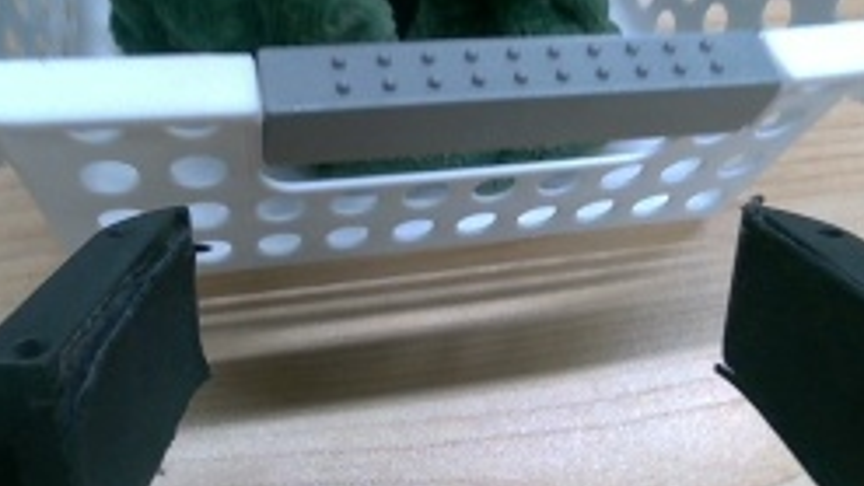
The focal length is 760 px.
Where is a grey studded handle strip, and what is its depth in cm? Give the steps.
Pixel: (508, 92)
Edge pixels: (517, 38), (523, 150)
Span in the image = sqrt((523 - 517)^2 + (150 - 38)^2) = 112 px
Real span ≈ 1.7 cm
Distance from the camera = focal length * real span / span in the image = 760 * 1.7 / 112 = 11.5 cm
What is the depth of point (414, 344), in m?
0.167
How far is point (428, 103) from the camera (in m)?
0.104
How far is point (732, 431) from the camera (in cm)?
16.4
